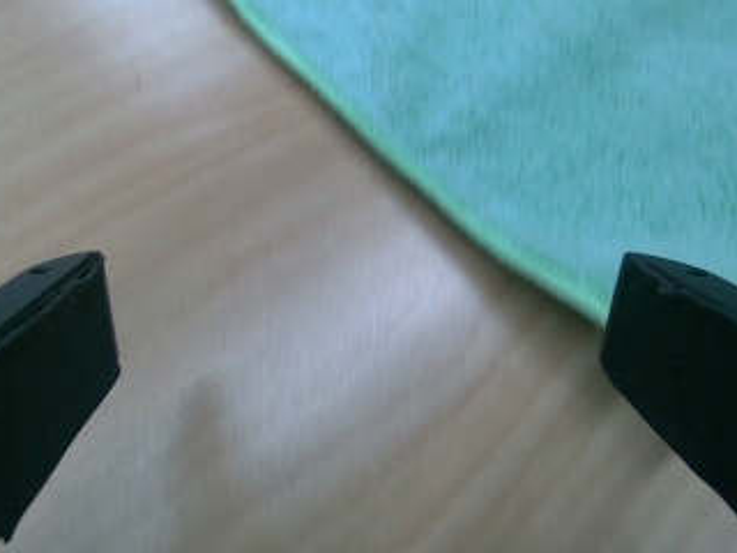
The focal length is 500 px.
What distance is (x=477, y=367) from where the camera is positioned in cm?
13.0

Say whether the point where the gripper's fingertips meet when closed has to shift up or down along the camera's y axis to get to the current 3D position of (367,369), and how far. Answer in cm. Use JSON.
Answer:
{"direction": "down", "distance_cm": 2.2}

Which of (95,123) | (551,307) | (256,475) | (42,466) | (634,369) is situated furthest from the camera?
(95,123)

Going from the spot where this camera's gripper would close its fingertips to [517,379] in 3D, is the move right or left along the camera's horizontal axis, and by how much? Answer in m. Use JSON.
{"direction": "right", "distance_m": 0.037}

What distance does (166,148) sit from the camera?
155mm

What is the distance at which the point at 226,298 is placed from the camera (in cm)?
13.4

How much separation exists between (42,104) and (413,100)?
126 mm

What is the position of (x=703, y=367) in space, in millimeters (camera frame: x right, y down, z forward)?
(46, 13, 73)

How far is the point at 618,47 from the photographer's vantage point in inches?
7.13

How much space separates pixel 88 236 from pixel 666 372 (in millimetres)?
144

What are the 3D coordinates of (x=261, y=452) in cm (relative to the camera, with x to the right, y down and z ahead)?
(-2.6, 4.2, 11.8)

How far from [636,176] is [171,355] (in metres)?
0.145

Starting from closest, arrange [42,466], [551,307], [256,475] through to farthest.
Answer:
[42,466] → [256,475] → [551,307]

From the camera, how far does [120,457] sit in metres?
0.116

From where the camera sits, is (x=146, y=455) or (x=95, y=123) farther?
(x=95, y=123)

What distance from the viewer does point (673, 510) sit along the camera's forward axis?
0.118 m

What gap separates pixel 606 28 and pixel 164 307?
0.178 m

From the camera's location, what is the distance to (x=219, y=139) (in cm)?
15.7

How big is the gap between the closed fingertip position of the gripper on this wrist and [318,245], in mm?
36

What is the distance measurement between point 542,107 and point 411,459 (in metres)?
0.119

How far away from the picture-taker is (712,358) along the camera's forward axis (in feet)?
0.234

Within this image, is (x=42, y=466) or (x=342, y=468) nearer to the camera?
(x=42, y=466)

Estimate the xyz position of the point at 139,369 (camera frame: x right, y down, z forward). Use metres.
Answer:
(-0.060, 0.024, 0.125)

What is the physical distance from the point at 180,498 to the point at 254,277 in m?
0.058

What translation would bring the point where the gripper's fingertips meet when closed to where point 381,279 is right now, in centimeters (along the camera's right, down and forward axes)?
(0.3, -0.1, 2.7)

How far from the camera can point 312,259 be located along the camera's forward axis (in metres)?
0.141
